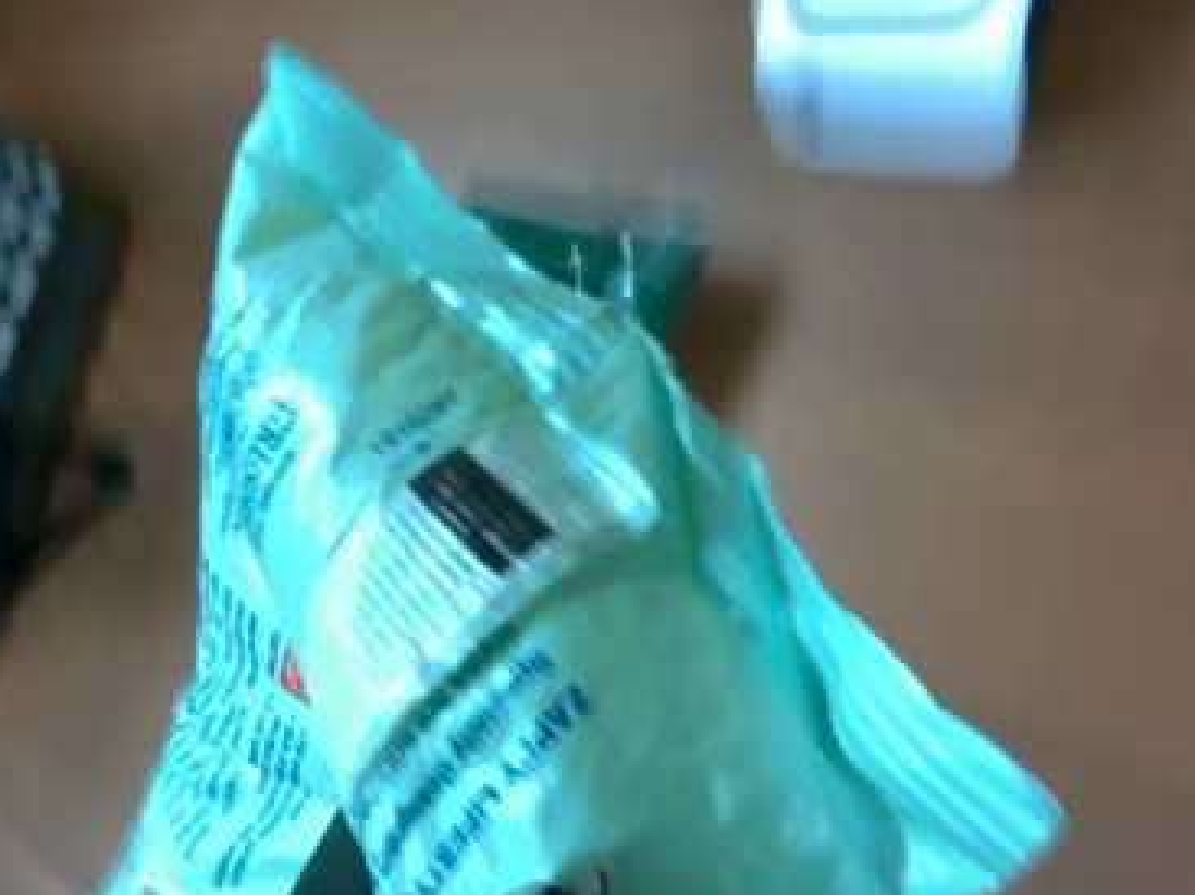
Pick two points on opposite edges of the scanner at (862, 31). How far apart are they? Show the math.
True size ≈ 8.8 cm
Edge pixels: (755, 31), (1033, 31)
Size in the image = 1033 - 755 = 278 px
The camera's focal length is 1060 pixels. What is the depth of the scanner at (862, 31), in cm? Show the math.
Distance from the camera = focal length · true size / size in the image = 1060 · 8.8 / 278 = 33.6 cm
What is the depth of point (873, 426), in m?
0.378
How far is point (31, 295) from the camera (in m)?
0.628
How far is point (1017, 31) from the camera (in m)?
0.326
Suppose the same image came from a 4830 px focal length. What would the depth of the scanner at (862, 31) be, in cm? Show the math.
Distance from the camera = focal length · true size / size in the image = 4830 · 8.8 / 278 = 152.9 cm
